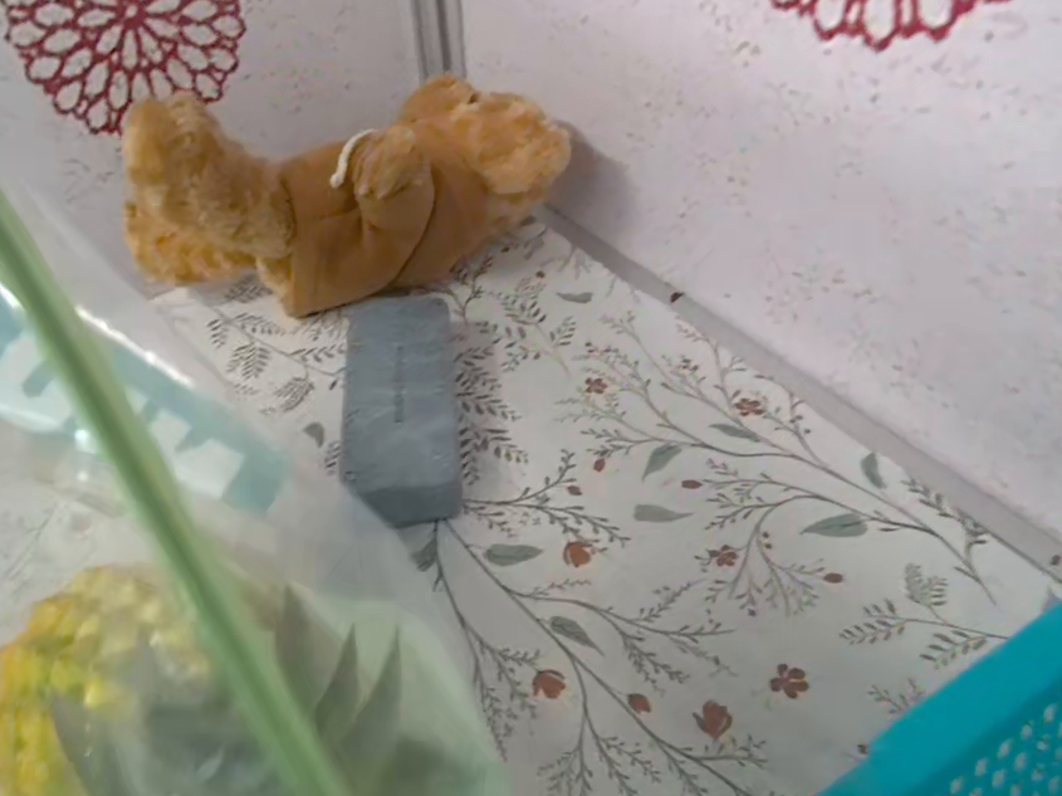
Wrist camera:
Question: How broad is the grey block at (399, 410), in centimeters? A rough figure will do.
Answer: 7 cm

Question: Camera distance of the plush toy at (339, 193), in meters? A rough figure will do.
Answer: 0.54 m

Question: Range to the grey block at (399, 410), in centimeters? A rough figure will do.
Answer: 49 cm

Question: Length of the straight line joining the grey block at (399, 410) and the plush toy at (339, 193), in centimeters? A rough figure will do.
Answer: 15 cm

